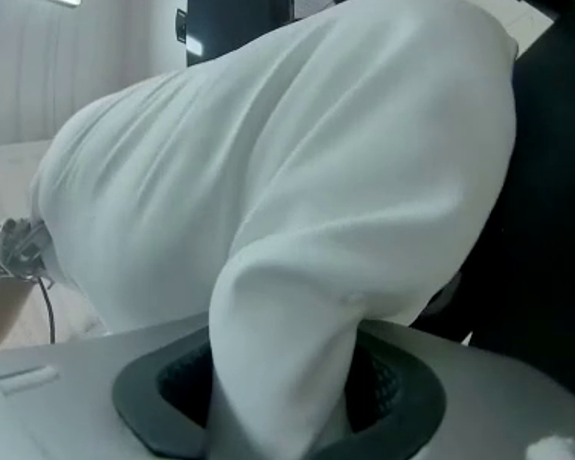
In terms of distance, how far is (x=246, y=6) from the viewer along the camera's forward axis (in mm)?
979

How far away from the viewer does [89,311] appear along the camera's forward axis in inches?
72.46

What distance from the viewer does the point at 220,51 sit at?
1.115 m

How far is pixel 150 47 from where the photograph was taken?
1562mm

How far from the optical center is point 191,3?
1013 millimetres

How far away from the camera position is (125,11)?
1.458 m

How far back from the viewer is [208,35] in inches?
42.89

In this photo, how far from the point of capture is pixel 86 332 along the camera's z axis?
179.1cm

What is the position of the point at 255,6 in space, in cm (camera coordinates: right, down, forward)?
(-18.1, -128.8, 97.0)
